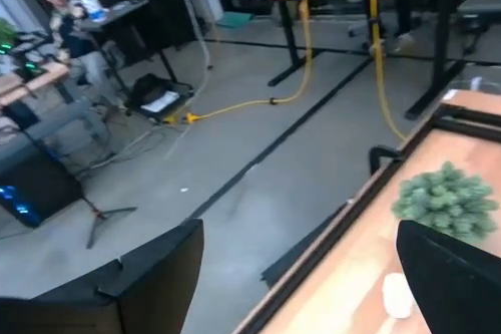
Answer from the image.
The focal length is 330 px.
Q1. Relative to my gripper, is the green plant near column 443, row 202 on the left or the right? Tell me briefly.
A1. My answer: right.

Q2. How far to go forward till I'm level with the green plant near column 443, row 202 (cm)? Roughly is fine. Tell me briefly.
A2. Around 34 cm forward.

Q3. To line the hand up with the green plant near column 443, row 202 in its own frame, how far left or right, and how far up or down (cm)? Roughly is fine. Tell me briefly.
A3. You'd move 26 cm right and 14 cm down.

